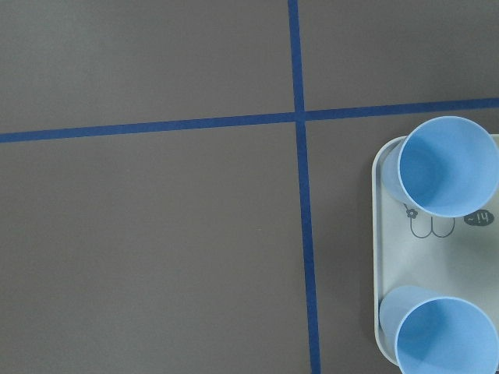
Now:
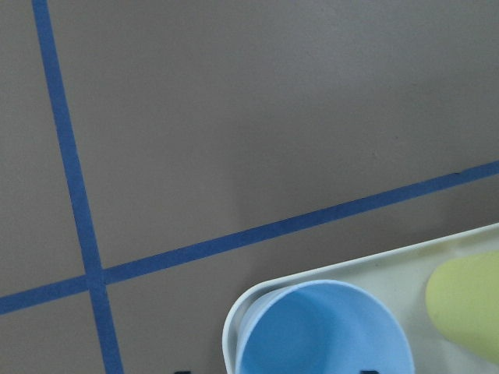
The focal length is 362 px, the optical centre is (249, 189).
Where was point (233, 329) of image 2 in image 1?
[379, 162]
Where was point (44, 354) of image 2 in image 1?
[266, 152]
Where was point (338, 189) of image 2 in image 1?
[472, 89]
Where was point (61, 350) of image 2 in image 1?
[275, 151]
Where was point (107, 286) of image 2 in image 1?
[306, 121]
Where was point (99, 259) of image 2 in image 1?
[304, 104]
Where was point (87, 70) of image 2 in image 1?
out of view
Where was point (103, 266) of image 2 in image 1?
[305, 110]
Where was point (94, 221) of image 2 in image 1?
[304, 81]
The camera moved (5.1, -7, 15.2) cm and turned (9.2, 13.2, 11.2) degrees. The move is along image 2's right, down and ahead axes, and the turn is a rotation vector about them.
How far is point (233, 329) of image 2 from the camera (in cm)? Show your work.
Match in image 1: (379, 162)
Lens distortion: small
Corrected for the turn = (379, 162) rotated by (-9.2, -13.2, -11.2) degrees = (289, 204)
Parallax in y = 204 - 329 = -125 px
Pixels from centre = 204 - 189 = 15 px
Depth = (focal length × move down - pixels from centre × move ahead) / parallax = (362 × (-7) - 15 × 15.2) / (-125) = (-2534 - 228) / (-125) = -2762 / (-125) = 22.1 cm
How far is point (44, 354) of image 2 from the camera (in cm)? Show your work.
Match in image 1: (266, 152)
Lens distortion: small
Corrected for the turn = (266, 152) rotated by (-9.2, -13.2, -11.2) degrees = (180, 216)
Parallax in y = 216 - 354 = -138 px
Pixels from centre = 216 - 189 = 27 px
Depth = (focal length × move down - pixels from centre × move ahead) / parallax = (362 × (-7) - 27 × 15.2) / (-138) = (-2534 - 410.4) / (-138) = -2944.4 / (-138) = 21.3 cm
